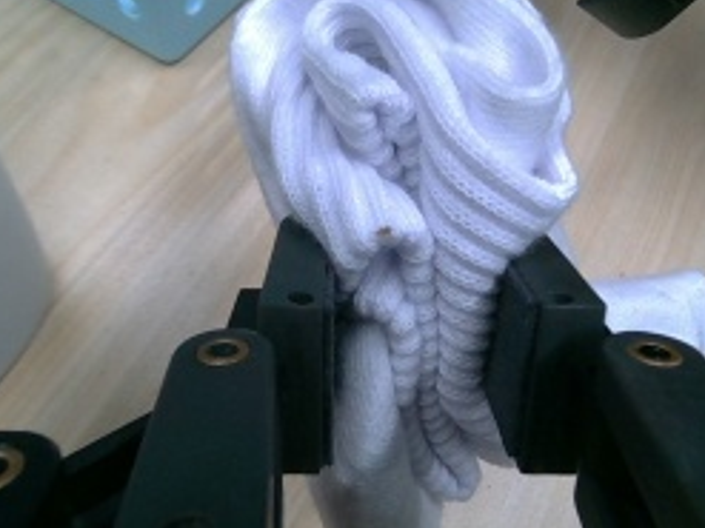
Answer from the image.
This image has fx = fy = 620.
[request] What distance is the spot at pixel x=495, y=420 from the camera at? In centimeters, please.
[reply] 9.2 cm
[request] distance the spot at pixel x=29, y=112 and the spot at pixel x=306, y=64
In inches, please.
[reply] 5.7 in
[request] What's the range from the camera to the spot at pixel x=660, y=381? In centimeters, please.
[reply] 6.7 cm
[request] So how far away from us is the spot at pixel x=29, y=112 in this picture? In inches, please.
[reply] 7.8 in
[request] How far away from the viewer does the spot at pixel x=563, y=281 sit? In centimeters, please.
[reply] 8.4 cm
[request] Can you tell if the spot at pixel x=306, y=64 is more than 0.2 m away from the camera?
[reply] no
